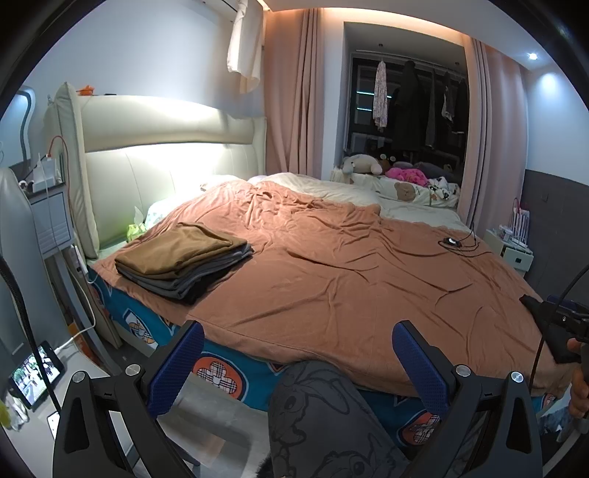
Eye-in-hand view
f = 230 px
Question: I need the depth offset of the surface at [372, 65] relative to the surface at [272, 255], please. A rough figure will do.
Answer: 126 cm

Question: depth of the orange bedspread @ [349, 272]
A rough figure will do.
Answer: 64 cm

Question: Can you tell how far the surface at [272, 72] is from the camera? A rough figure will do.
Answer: 162 cm

